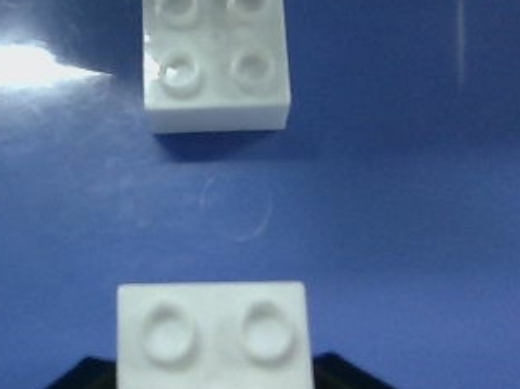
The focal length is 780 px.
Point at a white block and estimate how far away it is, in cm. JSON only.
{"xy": [215, 374], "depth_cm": 12.4}
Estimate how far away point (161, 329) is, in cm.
12.8
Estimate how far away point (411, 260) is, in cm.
17.3
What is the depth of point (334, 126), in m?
0.185
